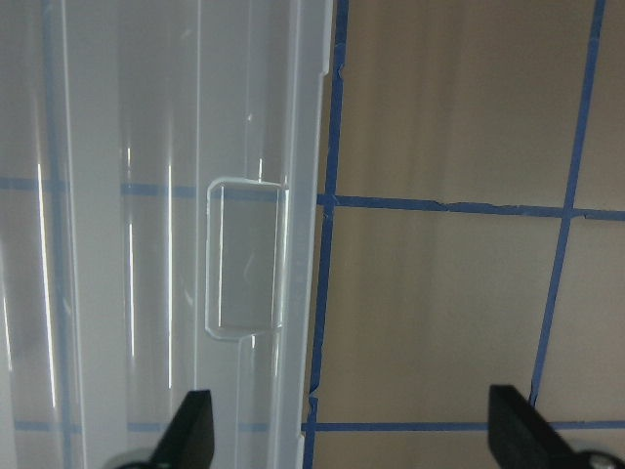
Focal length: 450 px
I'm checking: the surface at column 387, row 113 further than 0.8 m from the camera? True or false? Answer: false
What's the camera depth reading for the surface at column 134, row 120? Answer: around 0.393 m
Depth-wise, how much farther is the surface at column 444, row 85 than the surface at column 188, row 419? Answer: around 0.287 m
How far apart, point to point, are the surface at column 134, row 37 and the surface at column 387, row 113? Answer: around 0.226 m
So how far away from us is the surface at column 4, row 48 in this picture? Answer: around 0.370 m
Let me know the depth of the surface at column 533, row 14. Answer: around 0.406 m
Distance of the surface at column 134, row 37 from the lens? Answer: around 0.378 m
